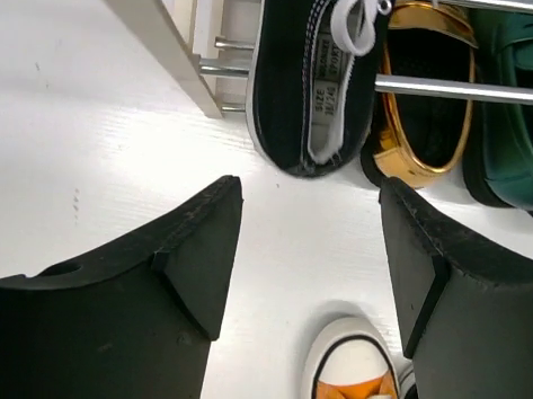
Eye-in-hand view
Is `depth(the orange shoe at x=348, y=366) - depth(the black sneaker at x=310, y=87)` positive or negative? Positive
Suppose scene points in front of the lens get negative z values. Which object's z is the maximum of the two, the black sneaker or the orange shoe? The black sneaker
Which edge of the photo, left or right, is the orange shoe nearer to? Right
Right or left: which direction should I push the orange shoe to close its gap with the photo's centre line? Left
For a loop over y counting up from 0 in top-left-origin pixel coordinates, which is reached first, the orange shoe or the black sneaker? The black sneaker
